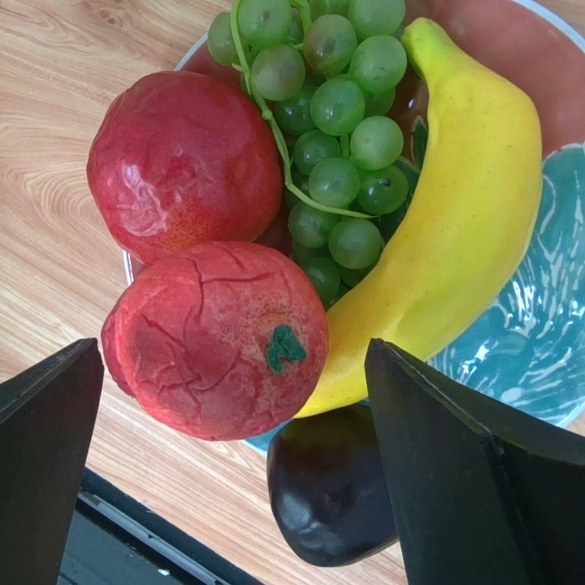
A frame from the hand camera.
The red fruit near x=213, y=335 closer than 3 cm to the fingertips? yes
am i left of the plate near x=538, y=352 yes
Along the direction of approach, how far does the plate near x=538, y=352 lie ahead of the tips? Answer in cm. about 3.2 cm
